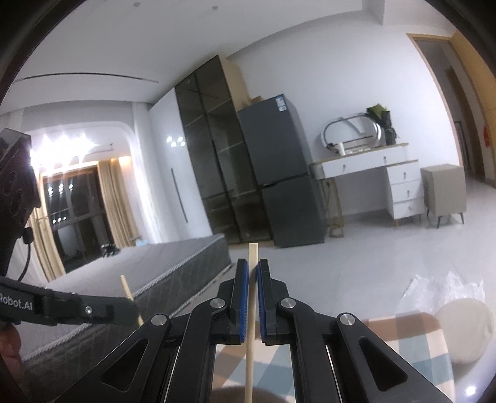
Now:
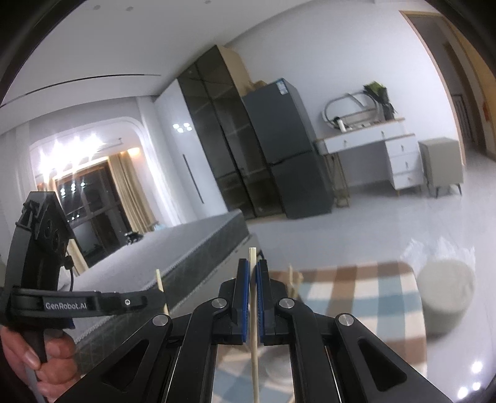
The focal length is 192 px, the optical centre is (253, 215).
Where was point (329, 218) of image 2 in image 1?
[321, 248]
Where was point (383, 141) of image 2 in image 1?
[385, 167]
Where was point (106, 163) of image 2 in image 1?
[95, 168]
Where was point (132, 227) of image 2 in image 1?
[114, 238]
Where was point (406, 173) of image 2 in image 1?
[407, 201]
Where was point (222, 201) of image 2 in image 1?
[207, 222]
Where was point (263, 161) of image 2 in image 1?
[254, 183]
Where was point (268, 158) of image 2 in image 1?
[260, 180]
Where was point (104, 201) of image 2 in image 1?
[90, 208]
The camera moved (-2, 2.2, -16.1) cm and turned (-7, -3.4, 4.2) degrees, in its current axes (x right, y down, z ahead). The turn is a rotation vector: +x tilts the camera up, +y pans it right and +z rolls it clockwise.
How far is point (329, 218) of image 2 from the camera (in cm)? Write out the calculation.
In image 1: (321, 248)
Lens distortion: small
Without the rotation = (321, 248) rotated by (7, 3.4, -4.2) degrees = (335, 219)
Shift in x = 335 − 329 = 6 px, too small to triangulate
Depth ≈ 170.5 cm
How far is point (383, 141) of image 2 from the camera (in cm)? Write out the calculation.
In image 1: (385, 167)
Lens distortion: too large to triangulate
Depth ≈ 133.2 cm
